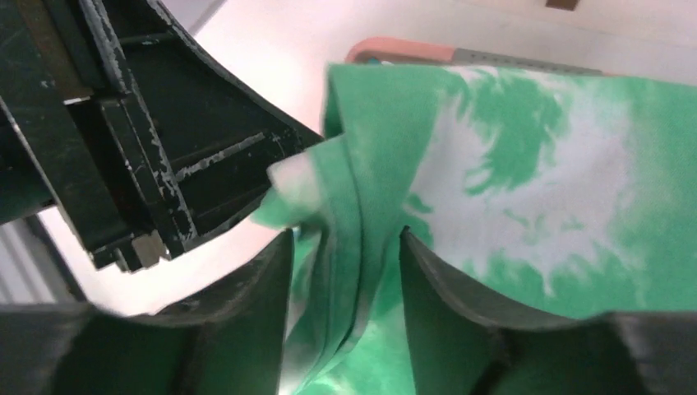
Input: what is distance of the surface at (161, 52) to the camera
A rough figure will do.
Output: 11 cm
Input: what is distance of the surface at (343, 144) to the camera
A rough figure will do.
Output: 15 cm
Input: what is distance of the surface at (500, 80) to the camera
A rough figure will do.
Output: 18 cm
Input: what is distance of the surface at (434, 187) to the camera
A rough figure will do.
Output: 17 cm
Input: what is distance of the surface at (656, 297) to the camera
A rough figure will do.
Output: 16 cm
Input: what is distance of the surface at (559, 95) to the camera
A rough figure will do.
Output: 18 cm
